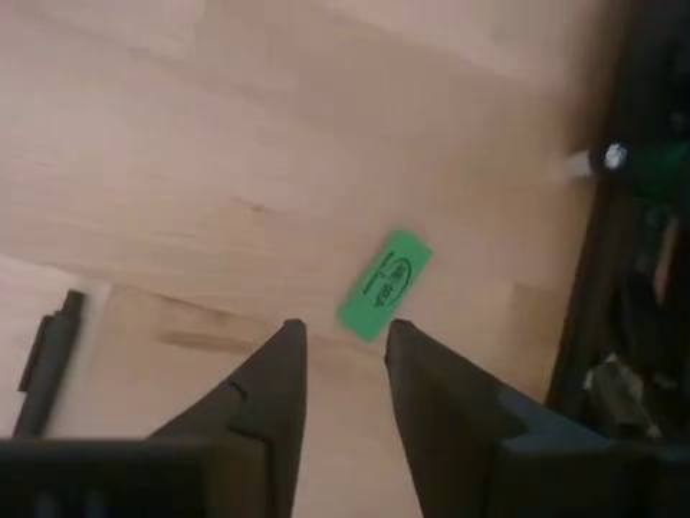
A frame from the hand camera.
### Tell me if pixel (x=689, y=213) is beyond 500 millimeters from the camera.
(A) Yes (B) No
B

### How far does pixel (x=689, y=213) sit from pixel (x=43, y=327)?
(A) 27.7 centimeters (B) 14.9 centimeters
A

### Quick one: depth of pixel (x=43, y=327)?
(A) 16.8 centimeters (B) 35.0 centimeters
A

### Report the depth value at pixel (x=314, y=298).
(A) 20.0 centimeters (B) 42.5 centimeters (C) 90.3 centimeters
A

